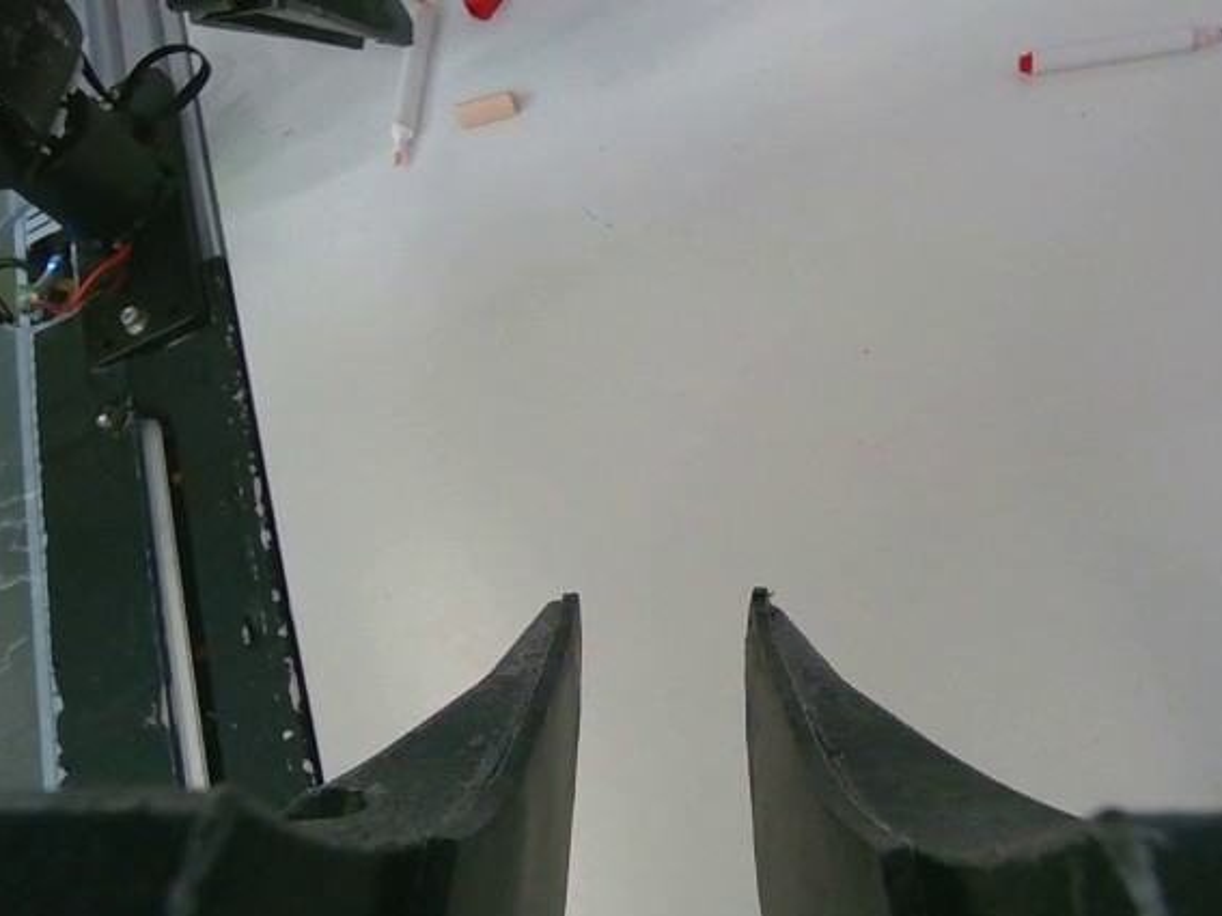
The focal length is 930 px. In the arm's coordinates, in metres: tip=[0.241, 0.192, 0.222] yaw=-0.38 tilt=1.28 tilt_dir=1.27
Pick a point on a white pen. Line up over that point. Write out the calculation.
White pen: at (1154, 44)
Where the gripper would land: (804, 770)
Error right in the picture ≈ 0.170 m
Error up in the picture ≈ 0.305 m
Picture right, in the arm's axes = (cos(yaw), sin(yaw)) = (cos(-0.38), sin(-0.38)) = (0.929, -0.371)
Picture up, in the arm's axes = (-sin(yaw), cos(yaw)) = (0.371, 0.929)
Move = error right × picture right + error up × picture up = 0.170 × (0.929, -0.371) + 0.305 × (0.371, 0.929) = (0.271, 0.220) m
Goal = tip + move = (0.241, 0.192) + (0.271, 0.220) = (0.512, 0.412) m
Distance to move = √(0.271² + 0.220²) = 0.349 m
Lined up to begin with (within 0.02 m)? 0.349 ≥ 0.02, so no
